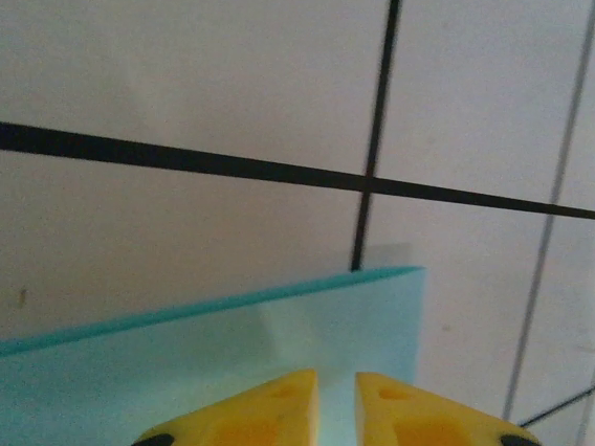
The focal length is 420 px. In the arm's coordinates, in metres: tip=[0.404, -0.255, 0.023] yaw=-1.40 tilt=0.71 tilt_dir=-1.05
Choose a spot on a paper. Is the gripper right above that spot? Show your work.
Paper: pixel (206, 364)
Spot straight below the gripper: (304, 369)
Error right in the image ≈ -0.024 m
Error up in the image ≈ 0.010 m
Image right, in the arm's axes = (cos(yaw), sin(yaw)) = (cos(-1.40), sin(-1.40)) = (0.170, -0.985)
Image up, in the arm's axes = (-sin(yaw), cos(yaw)) = (0.985, 0.170)
Move = error right × image right + error up × image up = -0.024 × (0.170, -0.985) + 0.010 × (0.985, 0.170) = (0.006, 0.025) m
New position = tip + move = (0.404, -0.255) + (0.006, 0.025) = (0.410, -0.230) m
Distance to move = √(0.006² + 0.025²) = 0.026 m
Lined up (within 0.02 m)? 0.026 ≥ 0.02, so no
